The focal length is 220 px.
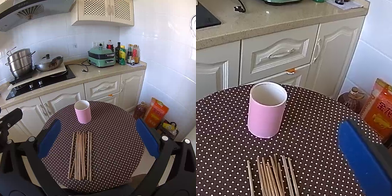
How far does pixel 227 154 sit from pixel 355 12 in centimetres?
98.1

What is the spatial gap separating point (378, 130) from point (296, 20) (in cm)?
84.8

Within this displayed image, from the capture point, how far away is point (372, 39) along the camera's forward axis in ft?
4.02

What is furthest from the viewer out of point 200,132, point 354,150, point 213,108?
point 213,108

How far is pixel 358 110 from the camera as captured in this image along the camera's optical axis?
54.39 inches

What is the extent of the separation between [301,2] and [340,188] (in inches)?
34.24

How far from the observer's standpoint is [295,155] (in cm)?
50.3

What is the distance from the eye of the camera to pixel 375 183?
0.290ft

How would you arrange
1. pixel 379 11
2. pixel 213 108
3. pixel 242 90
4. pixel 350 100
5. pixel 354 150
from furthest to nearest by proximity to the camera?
pixel 350 100 > pixel 379 11 > pixel 242 90 > pixel 213 108 > pixel 354 150

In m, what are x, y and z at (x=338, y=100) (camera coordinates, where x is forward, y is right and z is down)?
(1.415, 0.289, 0.019)

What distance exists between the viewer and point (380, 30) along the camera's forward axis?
1159 millimetres

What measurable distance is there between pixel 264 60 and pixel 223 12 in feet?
0.82

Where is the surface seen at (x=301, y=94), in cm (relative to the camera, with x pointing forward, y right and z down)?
(66.6, 2.3, -1.2)

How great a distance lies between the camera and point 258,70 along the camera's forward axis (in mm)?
897

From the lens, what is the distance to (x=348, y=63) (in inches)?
55.03

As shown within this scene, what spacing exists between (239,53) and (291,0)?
14.88 inches

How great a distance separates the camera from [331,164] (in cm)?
50.1

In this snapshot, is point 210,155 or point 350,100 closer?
point 210,155

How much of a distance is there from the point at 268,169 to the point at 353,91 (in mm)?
996

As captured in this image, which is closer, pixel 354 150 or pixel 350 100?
pixel 354 150

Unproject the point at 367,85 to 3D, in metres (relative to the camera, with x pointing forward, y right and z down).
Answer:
(1.360, 0.471, -0.065)

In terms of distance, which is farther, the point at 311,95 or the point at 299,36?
the point at 299,36

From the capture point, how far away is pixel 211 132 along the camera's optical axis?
19.58 inches
